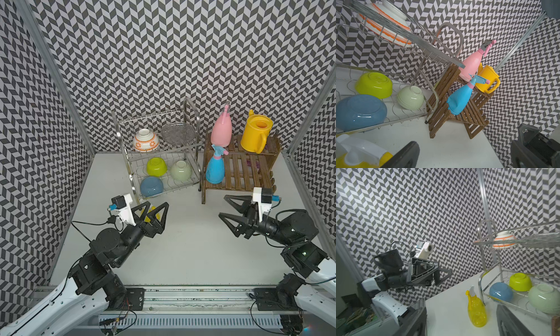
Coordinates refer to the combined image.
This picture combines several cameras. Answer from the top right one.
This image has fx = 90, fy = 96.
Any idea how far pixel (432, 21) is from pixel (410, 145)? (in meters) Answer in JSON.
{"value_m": 0.549}
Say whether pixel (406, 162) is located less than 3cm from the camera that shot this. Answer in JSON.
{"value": false}
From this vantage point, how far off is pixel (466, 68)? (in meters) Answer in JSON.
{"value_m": 0.400}
